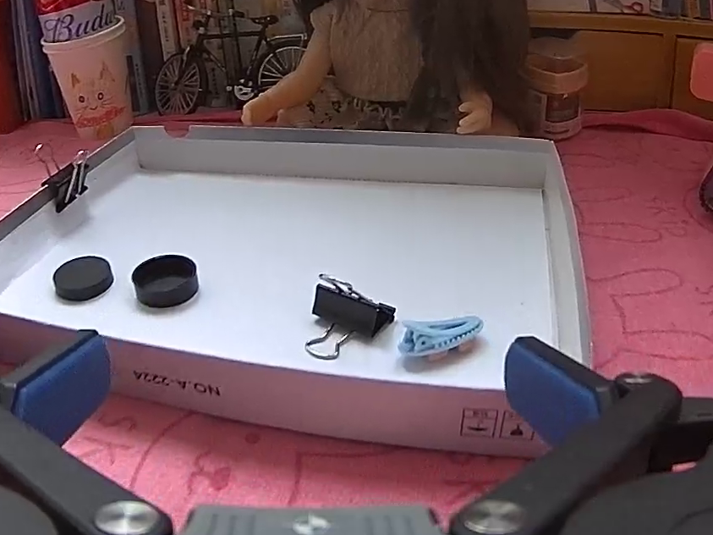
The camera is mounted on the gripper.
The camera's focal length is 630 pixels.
1. The black binder clip located at (337, 305) is how far from the shallow white cardboard tray located at (436, 224), in centimeters? Reply in plain English.
distance from the shallow white cardboard tray located at (436, 224) to the black binder clip located at (337, 305) is roughly 10.5 centimetres
2. The black cap located at (167, 282) is how far from the blue hair clip located at (426, 339), in centimeters? Reply in plain English.
distance from the blue hair clip located at (426, 339) to the black cap located at (167, 282) is roughly 13.5 centimetres
3. Edge to edge, how wide is the black cap located at (167, 282), in centimeters? Reply in plain English.
The black cap located at (167, 282) is roughly 3.3 centimetres across.
4. Of the two, the blue hair clip located at (426, 339) and the shallow white cardboard tray located at (436, 224), which is closest to the camera? Reply in plain English.
Comparing the blue hair clip located at (426, 339) and the shallow white cardboard tray located at (436, 224), the smaller distance from the camera belongs to the blue hair clip.
